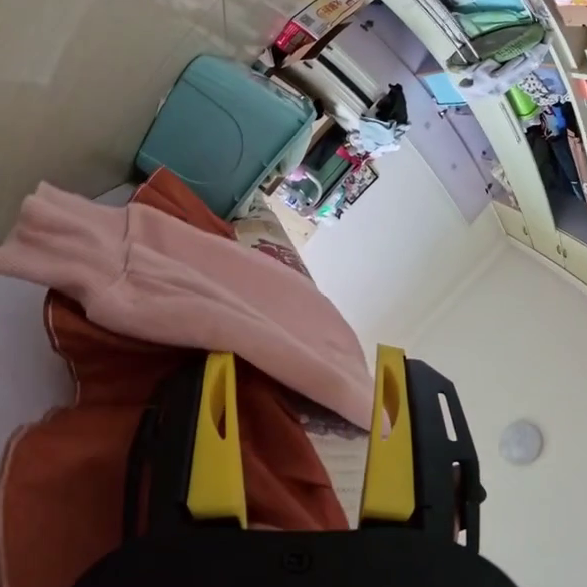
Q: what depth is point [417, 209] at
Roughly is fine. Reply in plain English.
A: Its depth is about 2.8 meters.
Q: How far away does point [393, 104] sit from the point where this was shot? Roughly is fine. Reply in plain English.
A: Its depth is about 1.5 meters.
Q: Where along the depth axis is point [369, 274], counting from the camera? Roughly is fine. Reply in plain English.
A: About 3.2 meters.
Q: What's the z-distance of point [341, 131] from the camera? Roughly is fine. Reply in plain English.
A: About 1.9 meters.
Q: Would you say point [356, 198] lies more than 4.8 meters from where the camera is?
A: No.
